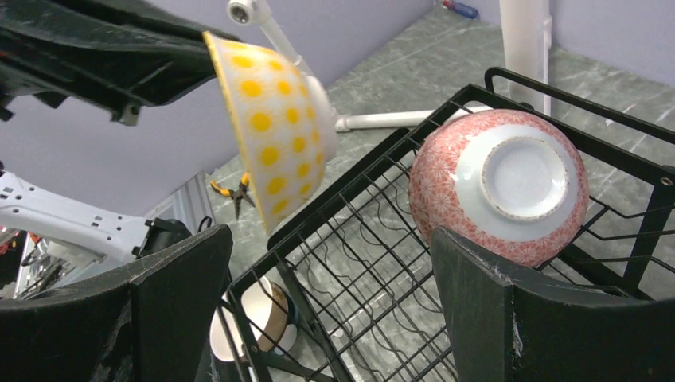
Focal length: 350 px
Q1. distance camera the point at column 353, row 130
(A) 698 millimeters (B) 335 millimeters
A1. A

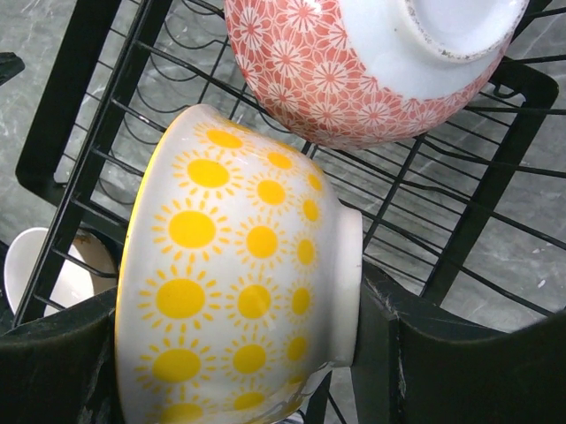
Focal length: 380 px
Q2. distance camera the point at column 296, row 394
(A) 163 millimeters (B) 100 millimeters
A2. B

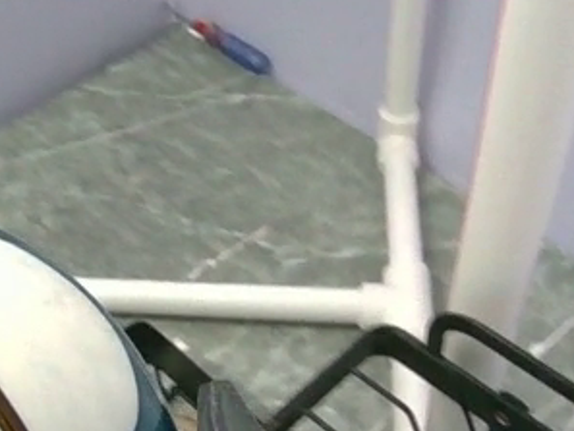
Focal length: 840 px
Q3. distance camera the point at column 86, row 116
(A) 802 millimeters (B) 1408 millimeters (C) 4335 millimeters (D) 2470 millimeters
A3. A

